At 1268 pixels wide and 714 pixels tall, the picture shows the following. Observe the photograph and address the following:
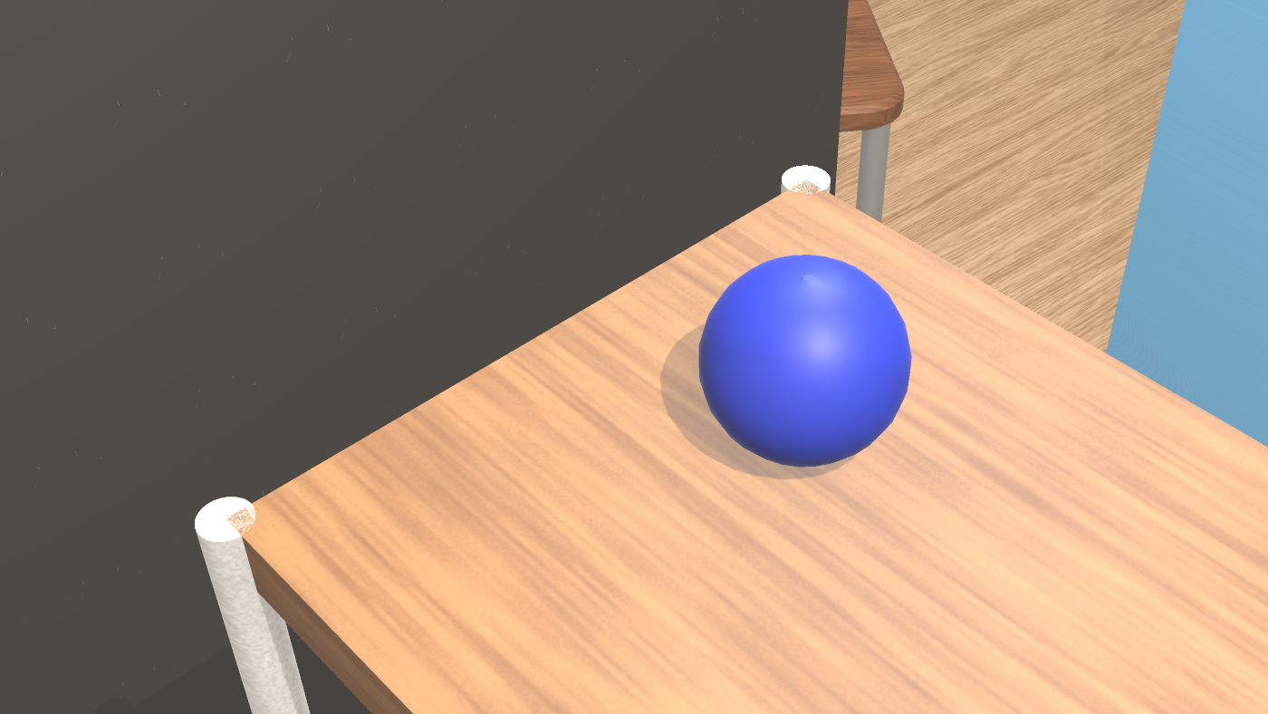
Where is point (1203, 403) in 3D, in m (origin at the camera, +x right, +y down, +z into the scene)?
(0.647, 0.053, 1.829)

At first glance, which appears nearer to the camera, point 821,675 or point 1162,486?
point 821,675

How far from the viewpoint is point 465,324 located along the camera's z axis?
0.61 metres

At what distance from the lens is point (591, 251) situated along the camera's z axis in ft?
2.07

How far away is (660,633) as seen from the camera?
281 millimetres

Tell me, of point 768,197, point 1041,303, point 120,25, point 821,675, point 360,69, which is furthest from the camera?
point 1041,303

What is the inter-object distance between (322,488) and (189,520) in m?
0.28

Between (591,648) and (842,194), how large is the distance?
6.566ft

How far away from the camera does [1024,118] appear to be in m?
2.37

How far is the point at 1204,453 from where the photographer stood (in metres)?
0.31

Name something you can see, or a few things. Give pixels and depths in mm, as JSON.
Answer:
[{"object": "ball", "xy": [804, 361], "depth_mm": 283}]

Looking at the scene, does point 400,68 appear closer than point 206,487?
Yes

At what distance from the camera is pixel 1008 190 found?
2.23 metres

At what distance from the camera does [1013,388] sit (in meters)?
0.33

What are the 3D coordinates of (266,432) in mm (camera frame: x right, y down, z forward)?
(-131, 27, 572)

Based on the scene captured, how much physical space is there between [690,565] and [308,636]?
72mm

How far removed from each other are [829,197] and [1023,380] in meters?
0.07

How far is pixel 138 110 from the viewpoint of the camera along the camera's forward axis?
0.47 m
